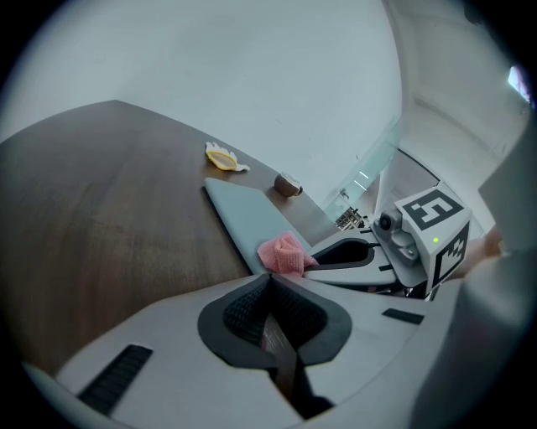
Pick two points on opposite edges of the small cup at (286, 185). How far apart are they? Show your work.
Real size ~ 11.3 cm
Opposite edges: (275, 177), (298, 194)
Size in pixels = sqrt((298 - 275)**2 + (194 - 177)**2) = 29 px
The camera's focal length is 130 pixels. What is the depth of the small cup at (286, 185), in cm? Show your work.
Distance from the camera = focal length * real size / size in pixels = 130 * 11.3 / 29 = 50.7 cm
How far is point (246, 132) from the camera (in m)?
0.590
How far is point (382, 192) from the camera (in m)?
2.901
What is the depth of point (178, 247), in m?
0.106
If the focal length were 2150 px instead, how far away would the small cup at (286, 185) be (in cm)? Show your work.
Distance from the camera = focal length * real size / size in pixels = 2150 * 11.3 / 29 = 837.8 cm
